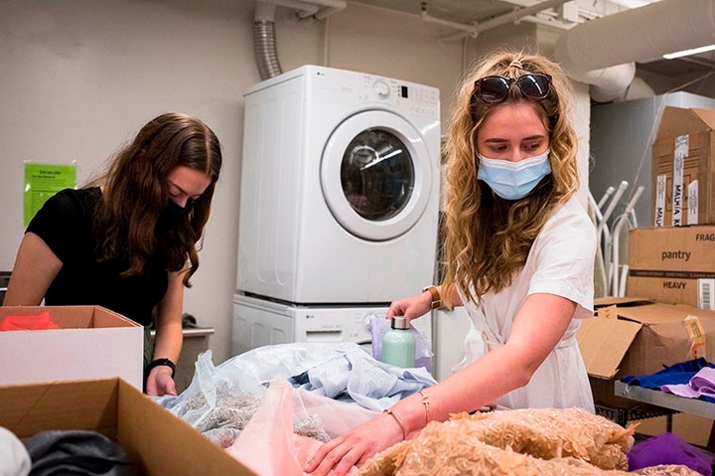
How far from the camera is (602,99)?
402 centimetres

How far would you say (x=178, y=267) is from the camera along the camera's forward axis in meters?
1.81

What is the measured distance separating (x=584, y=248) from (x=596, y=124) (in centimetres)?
336

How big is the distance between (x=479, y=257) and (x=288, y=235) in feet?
5.01

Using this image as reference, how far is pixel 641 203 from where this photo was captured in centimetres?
394

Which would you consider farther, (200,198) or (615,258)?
(615,258)

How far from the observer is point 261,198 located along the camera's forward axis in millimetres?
3084

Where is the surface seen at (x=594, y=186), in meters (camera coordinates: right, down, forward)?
(1.54, -0.34, 4.34)

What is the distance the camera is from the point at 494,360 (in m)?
1.11

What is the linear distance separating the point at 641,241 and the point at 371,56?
179 cm

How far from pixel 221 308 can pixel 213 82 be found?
1110 millimetres

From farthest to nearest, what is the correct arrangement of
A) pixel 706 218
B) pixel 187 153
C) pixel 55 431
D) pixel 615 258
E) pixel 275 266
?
pixel 615 258, pixel 275 266, pixel 706 218, pixel 187 153, pixel 55 431

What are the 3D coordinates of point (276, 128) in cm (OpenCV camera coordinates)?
(-36, -49, 299)

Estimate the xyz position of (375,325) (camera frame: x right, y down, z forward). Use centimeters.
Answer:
(4, 21, 159)

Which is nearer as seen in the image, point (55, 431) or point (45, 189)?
point (55, 431)

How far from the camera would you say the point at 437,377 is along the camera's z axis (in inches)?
126

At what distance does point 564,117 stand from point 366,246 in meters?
1.67

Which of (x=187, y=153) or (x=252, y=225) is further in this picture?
(x=252, y=225)

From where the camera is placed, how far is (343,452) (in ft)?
2.97

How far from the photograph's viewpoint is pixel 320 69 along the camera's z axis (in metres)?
2.84

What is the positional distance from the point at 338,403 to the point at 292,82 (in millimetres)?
2005

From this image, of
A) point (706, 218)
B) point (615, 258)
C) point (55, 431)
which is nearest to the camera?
point (55, 431)

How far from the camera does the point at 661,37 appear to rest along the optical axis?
117 inches
